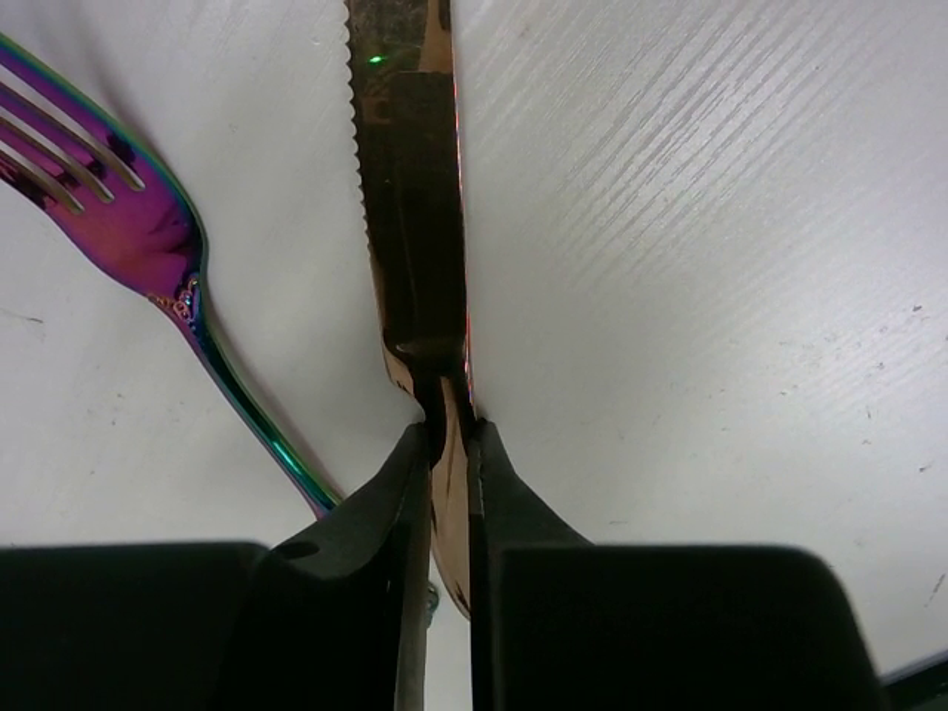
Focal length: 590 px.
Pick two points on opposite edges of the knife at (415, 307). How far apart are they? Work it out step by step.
True size ≈ 1.9 cm
Opposite edges: (377, 310), (465, 304)
Size in the image = √((465 - 377)² + (310 - 304)²) = 88 px
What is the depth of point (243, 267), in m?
0.126
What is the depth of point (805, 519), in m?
0.178
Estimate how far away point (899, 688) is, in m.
0.240
